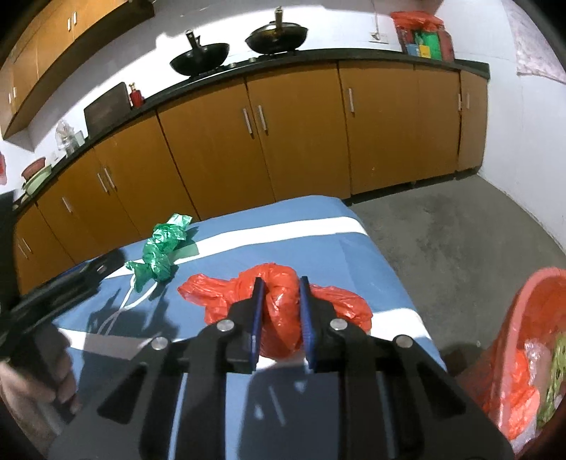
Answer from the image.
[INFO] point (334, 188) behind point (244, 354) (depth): 0.96 metres
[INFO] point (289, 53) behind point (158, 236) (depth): 0.58 metres
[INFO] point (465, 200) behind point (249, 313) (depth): 0.85 metres
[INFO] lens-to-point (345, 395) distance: 0.04 metres
